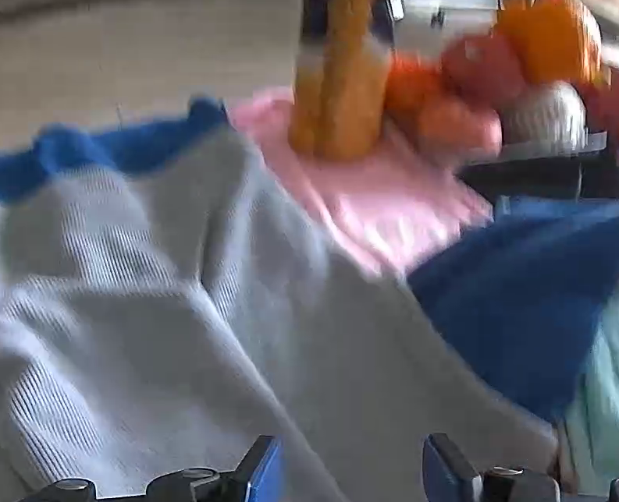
Estimate depth: the blue garment @ column 517, row 299.
33.8 cm
Guess how far the orange drink bottle @ column 350, row 26 is from the lens.
45.4 cm
Check which of the grey ribbed garment @ column 104, row 323 and the point at column 1, row 470 is farther from the camera.
The grey ribbed garment @ column 104, row 323
Which of the point at column 442, row 263 and the point at column 615, row 475 is at the front, depth-wise?
The point at column 615, row 475
From the camera's viewpoint, is the point at column 321, row 14 closer in than the point at column 325, row 400? True or false?
False
